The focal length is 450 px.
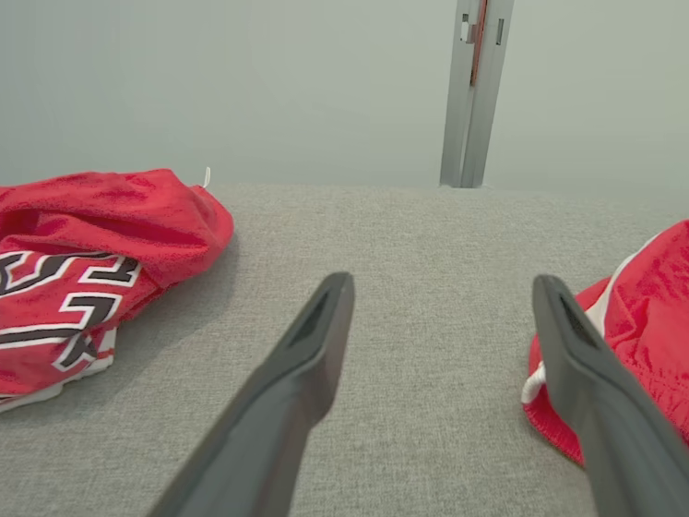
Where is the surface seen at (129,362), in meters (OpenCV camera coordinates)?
(-0.108, 0.053, 0.250)

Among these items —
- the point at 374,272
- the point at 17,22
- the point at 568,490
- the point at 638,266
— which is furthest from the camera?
the point at 17,22

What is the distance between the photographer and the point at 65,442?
21.4 cm

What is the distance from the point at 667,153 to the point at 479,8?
0.423 metres

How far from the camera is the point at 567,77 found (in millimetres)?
650

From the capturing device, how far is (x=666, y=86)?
2.117 feet

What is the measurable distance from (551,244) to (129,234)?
280 mm

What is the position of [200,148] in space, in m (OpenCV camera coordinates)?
(-0.215, -0.169, 0.739)

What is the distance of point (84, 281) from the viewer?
8.70 inches

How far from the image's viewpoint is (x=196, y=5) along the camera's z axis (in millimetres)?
634

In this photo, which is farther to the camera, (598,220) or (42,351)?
(598,220)

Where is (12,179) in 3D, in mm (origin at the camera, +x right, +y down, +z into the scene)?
(-502, -120, 772)

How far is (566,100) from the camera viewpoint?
2.193 ft

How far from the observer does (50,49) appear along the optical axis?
67.2 centimetres

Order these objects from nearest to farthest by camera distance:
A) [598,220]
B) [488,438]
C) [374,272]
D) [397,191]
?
[488,438] < [374,272] < [598,220] < [397,191]

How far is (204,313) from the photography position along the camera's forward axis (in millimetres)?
278

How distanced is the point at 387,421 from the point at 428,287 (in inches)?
4.11

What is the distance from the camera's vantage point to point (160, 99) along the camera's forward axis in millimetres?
701

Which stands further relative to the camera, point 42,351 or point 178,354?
point 178,354

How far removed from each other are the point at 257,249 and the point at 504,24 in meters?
0.525

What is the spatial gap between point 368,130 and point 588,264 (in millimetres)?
475

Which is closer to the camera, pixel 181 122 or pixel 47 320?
pixel 47 320

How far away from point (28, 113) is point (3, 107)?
0.032 meters
